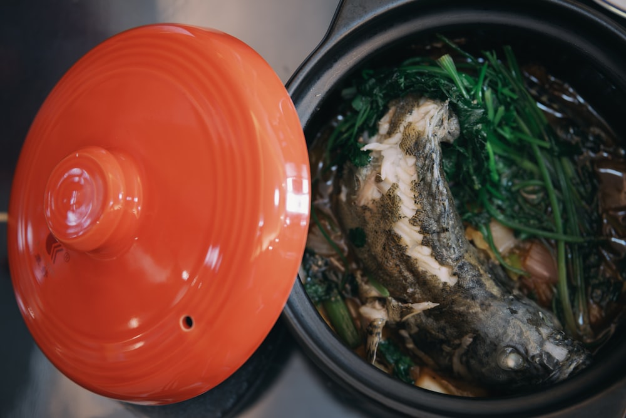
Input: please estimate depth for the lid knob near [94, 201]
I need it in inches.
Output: 11.5 in
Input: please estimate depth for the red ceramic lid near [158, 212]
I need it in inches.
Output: 12.3 in
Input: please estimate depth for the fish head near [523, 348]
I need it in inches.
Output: 16.2 in
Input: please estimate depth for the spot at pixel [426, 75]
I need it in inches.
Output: 17.4 in
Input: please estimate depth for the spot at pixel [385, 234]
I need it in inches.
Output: 16.6 in
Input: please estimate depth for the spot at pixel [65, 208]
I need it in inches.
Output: 11.8 in
